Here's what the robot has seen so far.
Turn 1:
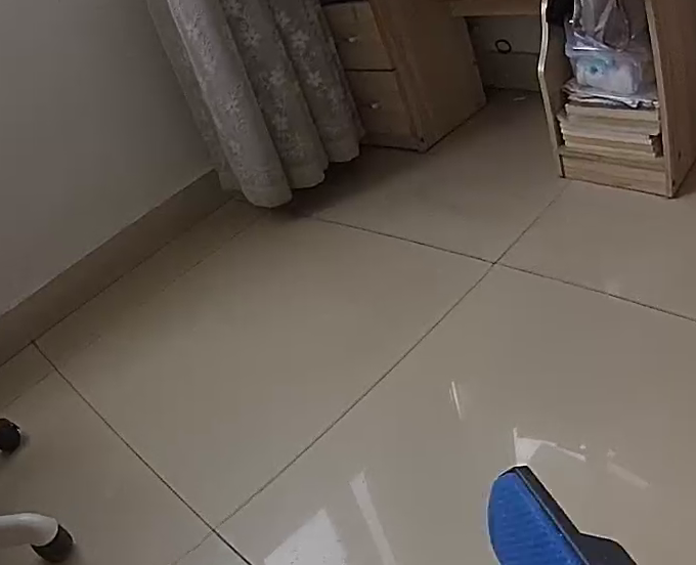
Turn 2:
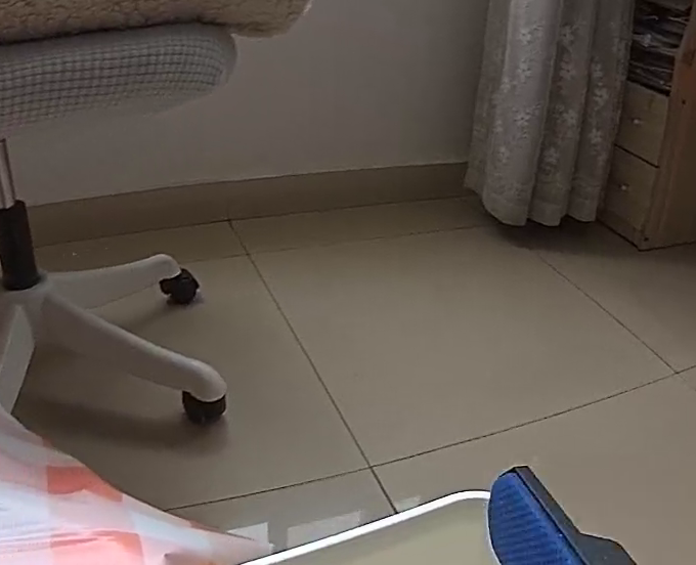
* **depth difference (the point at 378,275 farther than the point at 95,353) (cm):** 43.3
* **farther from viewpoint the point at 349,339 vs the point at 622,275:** point at 622,275
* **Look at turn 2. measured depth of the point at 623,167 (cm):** 138.4
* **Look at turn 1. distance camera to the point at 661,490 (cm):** 59.9
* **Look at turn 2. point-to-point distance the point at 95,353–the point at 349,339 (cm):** 40.8
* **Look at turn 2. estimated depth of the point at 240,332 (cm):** 100.0
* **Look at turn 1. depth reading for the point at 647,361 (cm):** 75.0
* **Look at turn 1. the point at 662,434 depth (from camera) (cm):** 65.7
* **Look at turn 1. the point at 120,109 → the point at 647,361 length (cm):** 114.6
